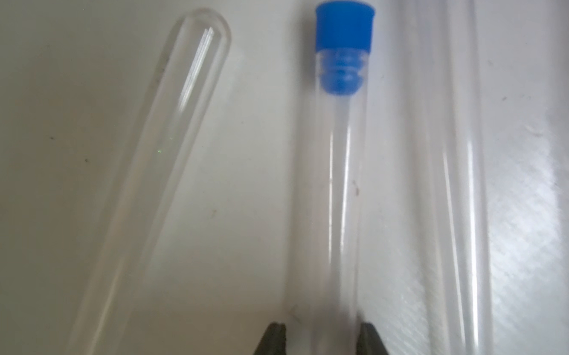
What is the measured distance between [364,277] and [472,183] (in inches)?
1.76

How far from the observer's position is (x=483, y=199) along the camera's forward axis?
0.266 ft

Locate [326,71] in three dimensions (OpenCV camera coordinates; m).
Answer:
(0.012, -0.028, 0.080)

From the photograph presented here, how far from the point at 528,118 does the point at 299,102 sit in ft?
0.23

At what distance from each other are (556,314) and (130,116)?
5.91 inches

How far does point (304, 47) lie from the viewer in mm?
88

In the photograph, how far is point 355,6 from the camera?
74 mm

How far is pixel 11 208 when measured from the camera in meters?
0.11

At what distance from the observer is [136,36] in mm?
98

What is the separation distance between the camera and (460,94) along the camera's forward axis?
3.12 inches

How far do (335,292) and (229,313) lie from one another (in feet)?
0.12

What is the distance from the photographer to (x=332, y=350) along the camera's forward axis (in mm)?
95

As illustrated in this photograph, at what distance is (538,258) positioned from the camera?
0.08 metres

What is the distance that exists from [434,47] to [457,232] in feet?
0.18

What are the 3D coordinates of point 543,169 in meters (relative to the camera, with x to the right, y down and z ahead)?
(0.078, -0.002, 0.076)

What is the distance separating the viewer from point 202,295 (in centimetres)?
10.4

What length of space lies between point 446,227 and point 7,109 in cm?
15.0

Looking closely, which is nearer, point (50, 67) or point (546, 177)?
point (546, 177)

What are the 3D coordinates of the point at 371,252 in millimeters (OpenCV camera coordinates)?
(29, 23, 91)

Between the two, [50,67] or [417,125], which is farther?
[50,67]
